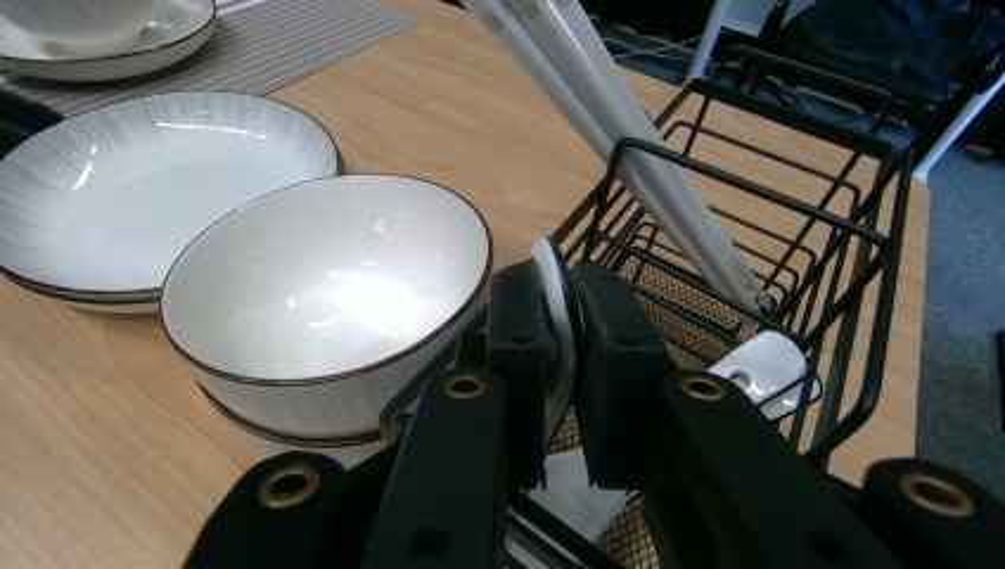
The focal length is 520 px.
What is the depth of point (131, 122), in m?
0.326
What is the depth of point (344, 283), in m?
0.212
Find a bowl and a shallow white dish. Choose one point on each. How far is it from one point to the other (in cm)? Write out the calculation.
Bowl: at (325, 288), depth ≈ 21.1 cm
Shallow white dish: at (124, 178), depth ≈ 31.5 cm
Difference in the image plane ≈ 17.4 cm
Depth difference = 31.5 - 21.1 = 10.4 cm
Distance = √(difference in the image plane² + depth difference²) = √(17.4² + 10.4²) = 20.3 cm
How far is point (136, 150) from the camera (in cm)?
32.6
